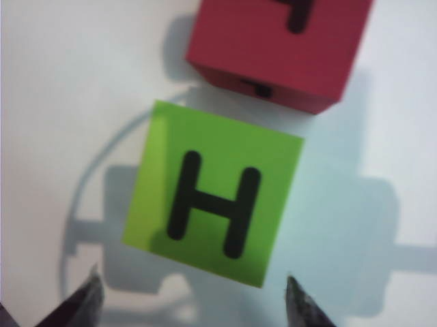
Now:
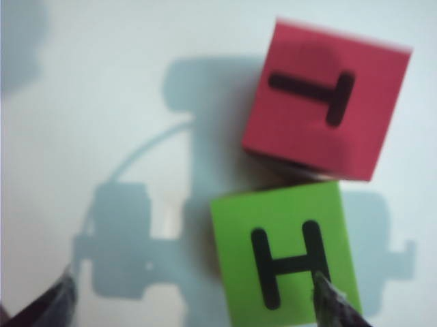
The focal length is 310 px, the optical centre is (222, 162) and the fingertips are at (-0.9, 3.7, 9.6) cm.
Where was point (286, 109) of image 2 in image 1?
[238, 12]
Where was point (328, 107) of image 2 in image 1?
[291, 10]
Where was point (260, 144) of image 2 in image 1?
[208, 59]
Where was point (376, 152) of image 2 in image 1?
[346, 66]
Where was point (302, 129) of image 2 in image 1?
[257, 38]
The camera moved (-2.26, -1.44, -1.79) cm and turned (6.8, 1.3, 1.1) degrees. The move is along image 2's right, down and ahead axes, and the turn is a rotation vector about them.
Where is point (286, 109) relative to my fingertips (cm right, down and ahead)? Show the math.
In image 1: (238, 12)
Lens distortion: small
With the camera's turn undone = (238, 12) rotated by (-6.8, -1.3, -1.1) degrees = (228, 55)
Shift in x = 228 − 286 = -58 px
Pixels from centre = 228 − 222 = 6 px
Depth = (focal length × move right − pixels from centre × move ahead) ÷ shift = (310 × (-2.26) − 6 × (-1.79)) ÷ (-58) = (-700.6 − (-10.74)) ÷ (-58) = -689.86 ÷ (-58) = 11.9 cm
Right of the camera = (x − centre x) × depth ÷ focal length = (286 − 222) × 11.9 ÷ 310 = 2.5 cm
Down from the camera = (y − centre y) × depth ÷ focal length = (109 − 162) × 11.9 ÷ 310 = -2.0 cm
Offset = (right, down, depth) − fingertips = (2.5, -2.0, 11.9) − (-0.9, 3.7, 9.6) = (3.4, -5.7, 2.3) cm
Between the fingers? no
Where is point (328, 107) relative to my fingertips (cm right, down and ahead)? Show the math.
In image 1: (291, 10)
Lens distortion: small
With the camera's turn undone = (291, 10) rotated by (-6.8, -1.3, -1.1) degrees = (278, 53)
Shift in y = 53 − 107 = -54 px
Pixels from centre = 53 − 162 = -109 px
Depth = (focal length × move down − pixels from centre × move ahead) ÷ shift = (310 × (-1.44) − (-109) × (-1.79)) ÷ (-54) = (-446.4 − 195.11) ÷ (-54) = -641.51 ÷ (-54) = 11.9 cm
Right of the camera = (x − centre x) × depth ÷ focal length = (328 − 222) × 11.9 ÷ 310 = 4.1 cm
Down from the camera = (y − centre y) × depth ÷ focal length = (107 − 162) × 11.9 ÷ 310 = -2.1 cm
Offset = (right, down, depth) − fingertips = (4.1, -2.1, 11.9) − (-0.9, 3.7, 9.6) = (5.0, -5.8, 2.3) cm
Between the fingers? no
